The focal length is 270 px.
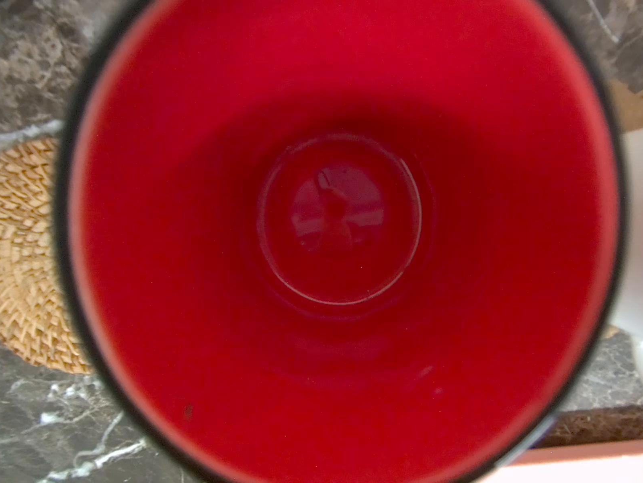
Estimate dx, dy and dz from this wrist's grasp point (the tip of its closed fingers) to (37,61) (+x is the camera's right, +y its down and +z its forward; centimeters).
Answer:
(-13.3, -12.6, 3.8)

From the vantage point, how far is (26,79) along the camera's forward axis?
13.3cm

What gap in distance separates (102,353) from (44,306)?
139 mm

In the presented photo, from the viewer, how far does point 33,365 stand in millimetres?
146

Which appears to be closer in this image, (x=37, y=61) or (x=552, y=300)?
(x=552, y=300)

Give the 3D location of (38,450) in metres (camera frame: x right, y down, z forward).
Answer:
(-0.151, 0.105, 0.158)

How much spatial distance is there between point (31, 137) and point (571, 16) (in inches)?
10.07

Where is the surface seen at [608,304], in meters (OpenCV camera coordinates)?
(0.046, 0.009, 0.039)

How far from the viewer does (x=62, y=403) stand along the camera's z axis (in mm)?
154

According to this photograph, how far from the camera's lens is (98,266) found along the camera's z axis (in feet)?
0.15

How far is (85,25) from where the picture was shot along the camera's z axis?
0.422ft

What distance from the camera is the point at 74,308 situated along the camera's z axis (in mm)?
45

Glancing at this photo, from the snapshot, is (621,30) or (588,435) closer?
(621,30)

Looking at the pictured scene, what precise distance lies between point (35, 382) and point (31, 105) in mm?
129

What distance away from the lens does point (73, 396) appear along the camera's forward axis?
0.15 meters

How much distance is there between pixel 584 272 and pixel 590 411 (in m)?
0.17

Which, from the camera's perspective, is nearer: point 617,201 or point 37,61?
point 617,201

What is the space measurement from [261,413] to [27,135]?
0.540ft

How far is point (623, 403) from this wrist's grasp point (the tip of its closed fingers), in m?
0.17

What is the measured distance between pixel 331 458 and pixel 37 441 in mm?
196

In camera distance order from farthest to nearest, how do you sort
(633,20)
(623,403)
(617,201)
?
(623,403)
(633,20)
(617,201)

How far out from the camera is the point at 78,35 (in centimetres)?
12.9

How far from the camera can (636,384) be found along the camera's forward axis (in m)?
0.14

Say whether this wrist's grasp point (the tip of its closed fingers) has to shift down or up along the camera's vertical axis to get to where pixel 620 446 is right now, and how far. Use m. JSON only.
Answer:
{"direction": "down", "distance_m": 0.052}

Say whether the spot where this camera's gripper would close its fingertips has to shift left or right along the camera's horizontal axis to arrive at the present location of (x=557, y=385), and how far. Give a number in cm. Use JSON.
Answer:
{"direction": "right", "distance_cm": 3.3}

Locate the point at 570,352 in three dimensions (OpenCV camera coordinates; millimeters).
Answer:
(42, 17, 42)

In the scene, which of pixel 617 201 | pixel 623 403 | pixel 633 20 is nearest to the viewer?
pixel 617 201
